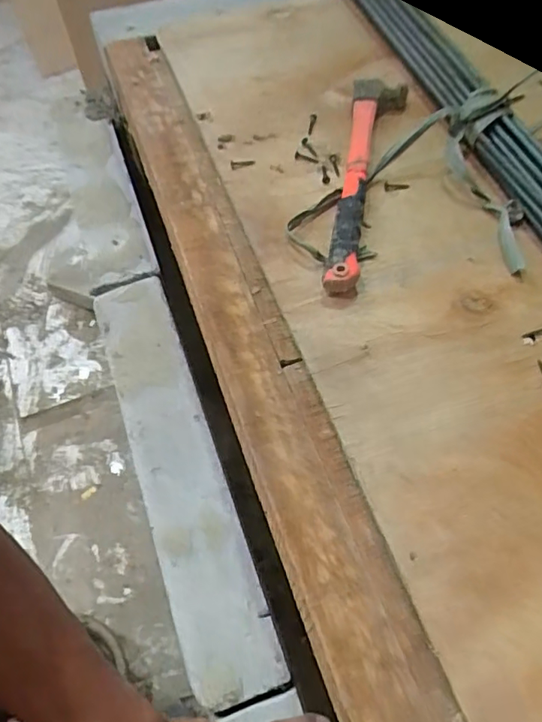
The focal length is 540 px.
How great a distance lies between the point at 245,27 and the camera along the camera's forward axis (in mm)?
611

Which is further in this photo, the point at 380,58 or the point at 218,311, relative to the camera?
the point at 380,58

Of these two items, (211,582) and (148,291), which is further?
(148,291)

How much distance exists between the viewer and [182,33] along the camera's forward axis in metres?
0.56

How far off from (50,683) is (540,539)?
319mm

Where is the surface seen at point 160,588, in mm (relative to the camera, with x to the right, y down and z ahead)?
(-236, 485, 1159)

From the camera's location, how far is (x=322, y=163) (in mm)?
518

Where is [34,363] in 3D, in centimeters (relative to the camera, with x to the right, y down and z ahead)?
(-60.7, 0.7, 139.4)

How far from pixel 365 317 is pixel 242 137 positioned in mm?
230

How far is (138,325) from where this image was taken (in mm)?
553

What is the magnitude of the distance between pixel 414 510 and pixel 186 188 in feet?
1.13

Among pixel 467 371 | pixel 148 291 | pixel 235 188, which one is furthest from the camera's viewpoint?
pixel 148 291

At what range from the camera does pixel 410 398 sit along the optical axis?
402 millimetres

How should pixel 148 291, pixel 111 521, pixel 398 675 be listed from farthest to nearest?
pixel 111 521 > pixel 148 291 > pixel 398 675

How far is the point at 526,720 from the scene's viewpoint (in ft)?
1.01

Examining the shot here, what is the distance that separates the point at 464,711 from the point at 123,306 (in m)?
0.45

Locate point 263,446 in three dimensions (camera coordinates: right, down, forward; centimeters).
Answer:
(-0.6, 6.1, 38.8)

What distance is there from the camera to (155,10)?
0.63 m

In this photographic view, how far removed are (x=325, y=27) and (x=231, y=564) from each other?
59.9 cm

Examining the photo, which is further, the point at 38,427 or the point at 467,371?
the point at 38,427

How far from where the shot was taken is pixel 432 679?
324 millimetres

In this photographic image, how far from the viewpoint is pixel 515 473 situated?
373 millimetres

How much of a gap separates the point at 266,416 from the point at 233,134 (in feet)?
0.97
